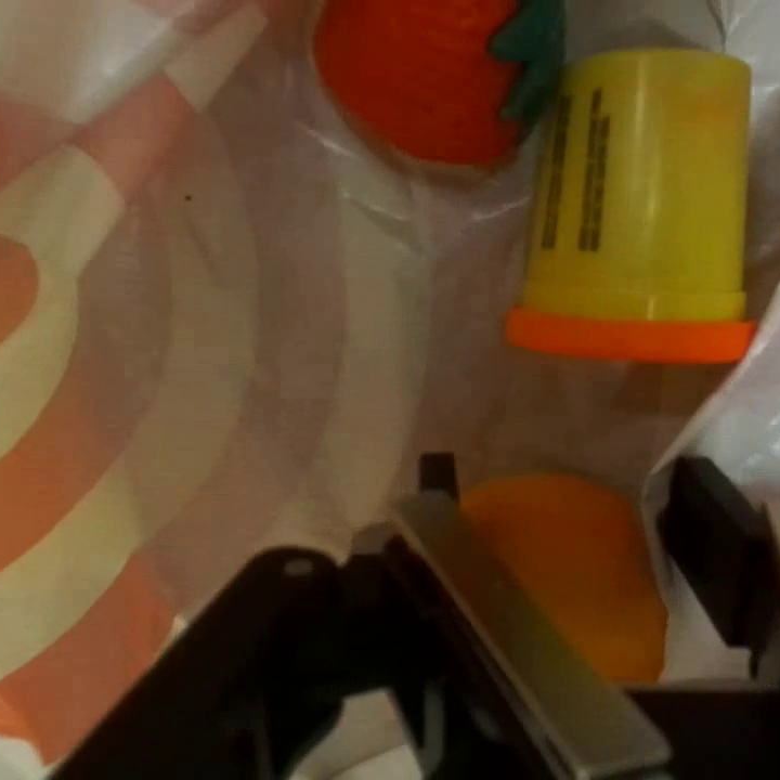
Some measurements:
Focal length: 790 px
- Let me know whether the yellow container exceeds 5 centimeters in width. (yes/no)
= no
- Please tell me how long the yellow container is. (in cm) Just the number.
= 5.5
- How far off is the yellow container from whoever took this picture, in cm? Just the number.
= 14.4
